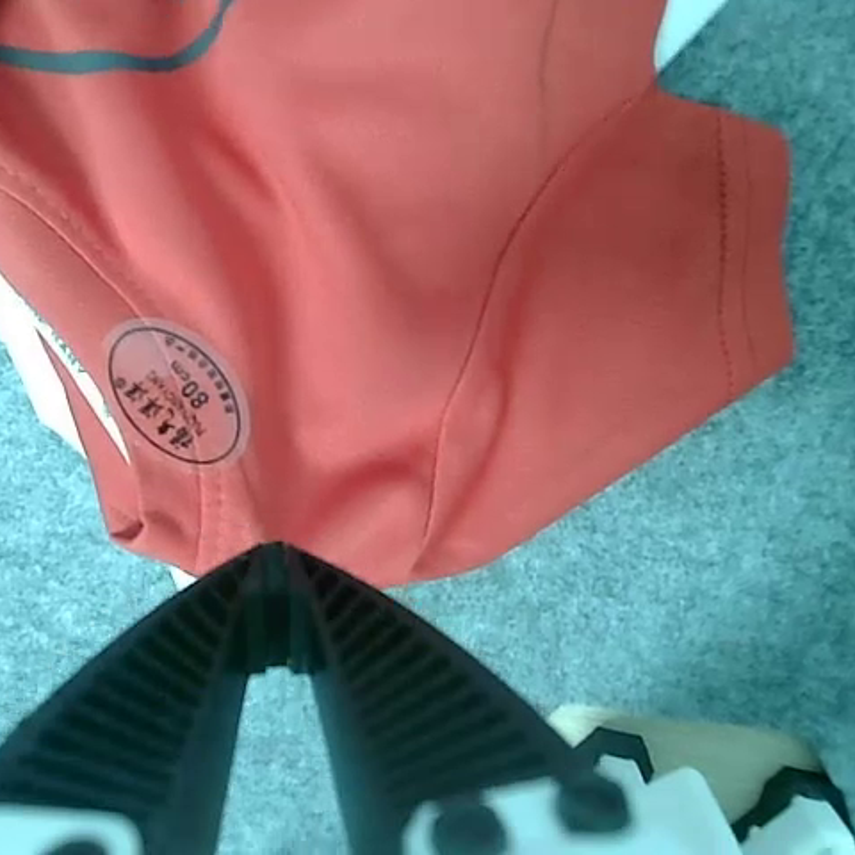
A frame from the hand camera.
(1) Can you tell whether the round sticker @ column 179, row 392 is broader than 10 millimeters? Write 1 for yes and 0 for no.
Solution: 1
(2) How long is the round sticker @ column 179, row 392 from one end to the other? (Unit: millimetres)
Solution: approx. 36 millimeters
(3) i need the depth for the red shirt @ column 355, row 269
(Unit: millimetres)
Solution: approx. 181 millimeters
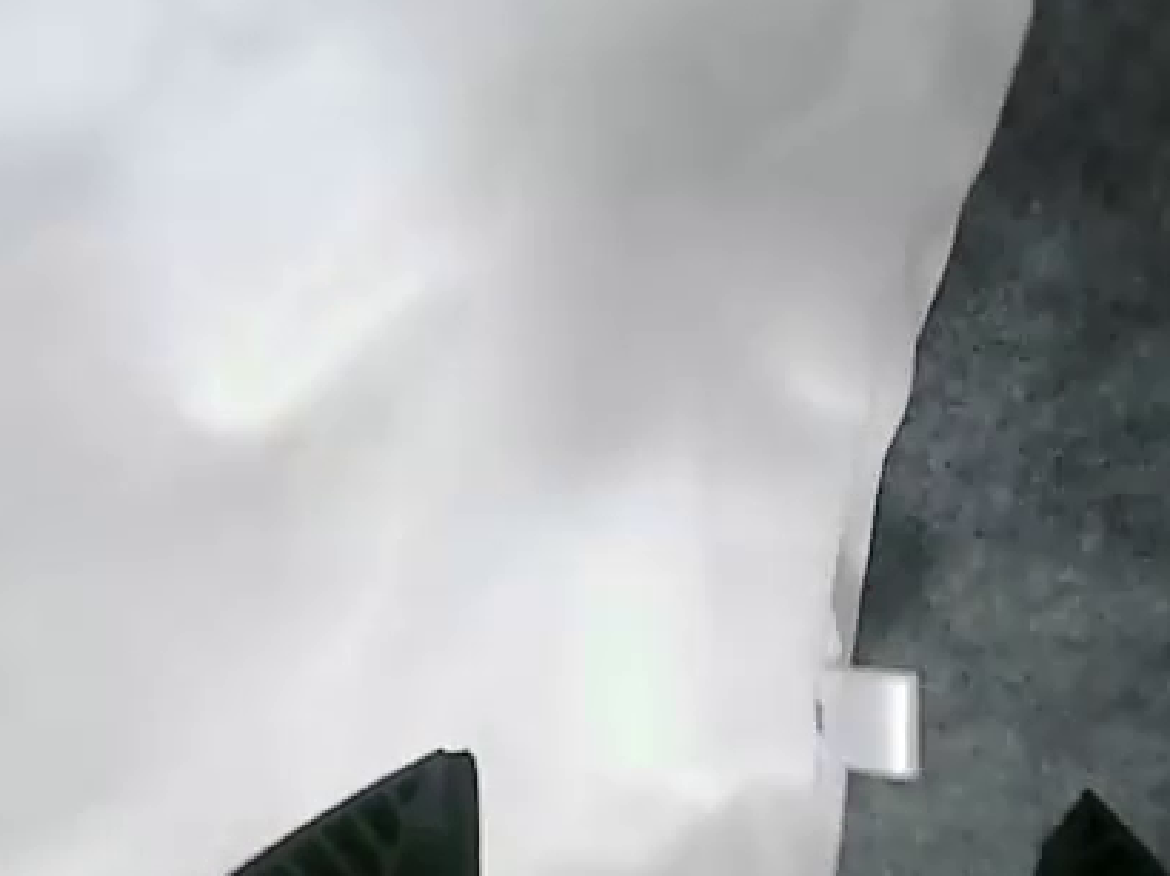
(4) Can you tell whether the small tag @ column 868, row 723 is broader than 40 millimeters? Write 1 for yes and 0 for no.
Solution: 0
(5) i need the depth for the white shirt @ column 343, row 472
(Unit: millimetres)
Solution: approx. 184 millimeters
